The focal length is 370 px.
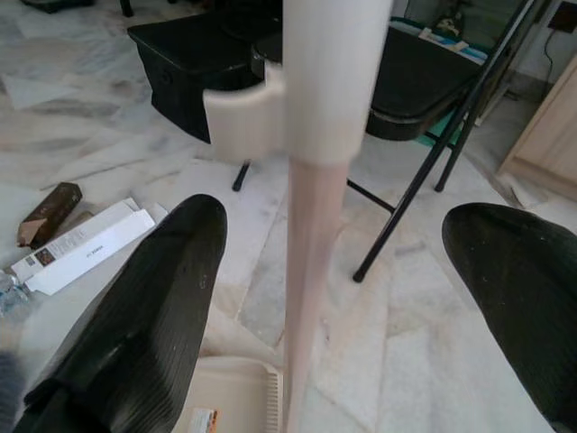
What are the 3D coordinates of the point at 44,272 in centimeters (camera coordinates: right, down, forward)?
(-52.2, 13.4, 78.1)

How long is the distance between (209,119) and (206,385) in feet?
2.24

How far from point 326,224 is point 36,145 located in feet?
4.09

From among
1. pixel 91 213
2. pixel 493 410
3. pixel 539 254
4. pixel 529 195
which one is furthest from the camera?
pixel 529 195

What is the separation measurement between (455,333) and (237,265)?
511 mm

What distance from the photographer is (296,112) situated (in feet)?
0.26

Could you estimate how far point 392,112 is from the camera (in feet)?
1.90

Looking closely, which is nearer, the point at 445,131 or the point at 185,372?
the point at 185,372

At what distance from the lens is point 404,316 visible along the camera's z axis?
0.81 m

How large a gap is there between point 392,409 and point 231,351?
329 millimetres

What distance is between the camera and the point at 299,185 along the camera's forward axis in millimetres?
92

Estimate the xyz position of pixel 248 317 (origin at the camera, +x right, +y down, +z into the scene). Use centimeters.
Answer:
(-8.4, 22.9, 78.2)

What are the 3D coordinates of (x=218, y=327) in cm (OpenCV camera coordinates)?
(-14.4, 24.6, 76.2)

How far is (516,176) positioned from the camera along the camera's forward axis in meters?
1.13

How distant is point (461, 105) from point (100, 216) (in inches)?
32.52

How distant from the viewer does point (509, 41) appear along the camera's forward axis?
0.65 metres

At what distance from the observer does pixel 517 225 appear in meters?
0.08

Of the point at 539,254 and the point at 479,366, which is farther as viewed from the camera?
the point at 479,366

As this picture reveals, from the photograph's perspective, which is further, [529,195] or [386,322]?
[529,195]

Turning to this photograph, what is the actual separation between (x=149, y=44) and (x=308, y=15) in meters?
1.12

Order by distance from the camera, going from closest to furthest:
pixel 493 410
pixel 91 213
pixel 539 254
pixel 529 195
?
1. pixel 539 254
2. pixel 493 410
3. pixel 91 213
4. pixel 529 195

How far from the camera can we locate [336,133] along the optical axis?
80mm

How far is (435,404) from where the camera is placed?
0.70m
